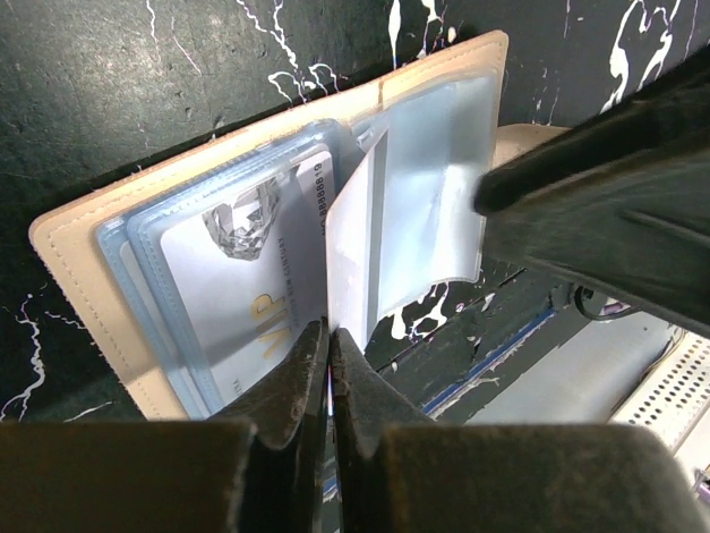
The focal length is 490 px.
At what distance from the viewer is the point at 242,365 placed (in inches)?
6.27

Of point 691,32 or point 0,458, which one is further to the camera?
point 691,32

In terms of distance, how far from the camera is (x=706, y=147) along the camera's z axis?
0.11 m

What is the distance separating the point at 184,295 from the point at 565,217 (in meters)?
0.10

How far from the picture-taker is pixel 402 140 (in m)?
0.16

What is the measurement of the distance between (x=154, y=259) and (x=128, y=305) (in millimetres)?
15

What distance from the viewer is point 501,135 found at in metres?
0.21

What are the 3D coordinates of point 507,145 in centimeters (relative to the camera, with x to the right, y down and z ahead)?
(6.2, -4.9, 20.3)

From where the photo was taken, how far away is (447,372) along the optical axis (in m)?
0.30

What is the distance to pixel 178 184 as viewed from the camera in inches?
4.82

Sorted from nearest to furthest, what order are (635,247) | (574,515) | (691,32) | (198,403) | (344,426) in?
(574,515)
(344,426)
(635,247)
(198,403)
(691,32)

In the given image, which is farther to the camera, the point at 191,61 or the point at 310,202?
the point at 310,202

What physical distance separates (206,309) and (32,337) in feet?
0.14

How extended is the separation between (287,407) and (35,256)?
0.245 ft

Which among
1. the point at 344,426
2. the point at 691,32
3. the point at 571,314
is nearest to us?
the point at 344,426

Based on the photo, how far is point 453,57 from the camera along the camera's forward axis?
6.54 inches

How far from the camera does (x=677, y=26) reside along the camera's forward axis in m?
0.27

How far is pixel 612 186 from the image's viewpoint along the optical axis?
0.12m

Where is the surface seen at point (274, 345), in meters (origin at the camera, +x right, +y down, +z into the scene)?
(-0.027, 0.027, 0.165)

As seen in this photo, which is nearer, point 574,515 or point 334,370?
point 574,515

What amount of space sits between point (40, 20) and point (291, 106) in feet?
0.20

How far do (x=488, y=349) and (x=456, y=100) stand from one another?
0.637ft

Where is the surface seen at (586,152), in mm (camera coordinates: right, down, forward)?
(68, -34, 147)
